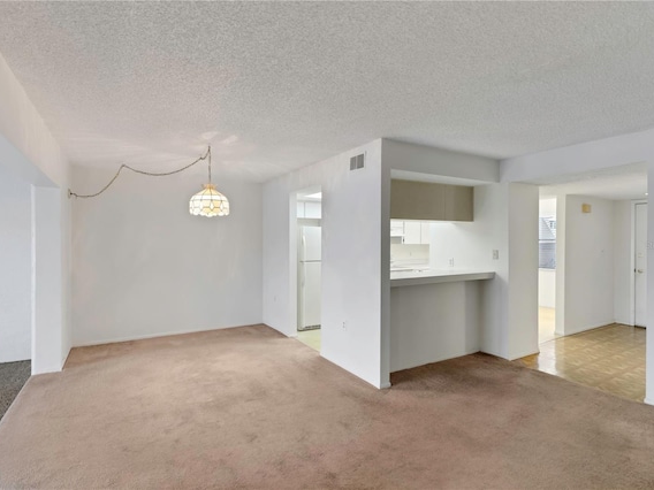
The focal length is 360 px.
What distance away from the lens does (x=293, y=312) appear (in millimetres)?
5441

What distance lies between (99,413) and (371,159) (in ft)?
11.0

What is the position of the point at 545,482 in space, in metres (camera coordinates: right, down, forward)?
(1.29, 1.41, 2.20)

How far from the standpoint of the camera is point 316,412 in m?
3.05

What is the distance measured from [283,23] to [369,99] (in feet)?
3.45

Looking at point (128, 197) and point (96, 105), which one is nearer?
point (96, 105)

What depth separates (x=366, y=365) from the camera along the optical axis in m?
3.76

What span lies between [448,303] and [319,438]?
2.50 m

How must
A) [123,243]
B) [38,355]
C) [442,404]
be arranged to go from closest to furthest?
1. [442,404]
2. [38,355]
3. [123,243]

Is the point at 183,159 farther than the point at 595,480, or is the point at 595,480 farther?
the point at 183,159

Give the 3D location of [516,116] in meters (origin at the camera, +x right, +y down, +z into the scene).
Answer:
(1.52, -1.03, 2.97)

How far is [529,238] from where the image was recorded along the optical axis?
4643 millimetres

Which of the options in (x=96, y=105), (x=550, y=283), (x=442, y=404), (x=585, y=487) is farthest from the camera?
(x=550, y=283)

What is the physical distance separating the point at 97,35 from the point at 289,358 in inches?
145

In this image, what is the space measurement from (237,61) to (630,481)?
11.0 feet

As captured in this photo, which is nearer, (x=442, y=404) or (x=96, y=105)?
(x=96, y=105)

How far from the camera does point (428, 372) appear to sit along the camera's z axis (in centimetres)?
404

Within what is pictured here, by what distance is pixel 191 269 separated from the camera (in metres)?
5.67

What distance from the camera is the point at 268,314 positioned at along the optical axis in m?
6.09

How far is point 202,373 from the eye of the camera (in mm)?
3942

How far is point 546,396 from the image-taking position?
3416 mm

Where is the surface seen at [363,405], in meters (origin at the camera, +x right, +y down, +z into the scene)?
(0.31, 1.40, 3.18)

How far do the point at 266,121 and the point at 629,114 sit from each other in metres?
2.87
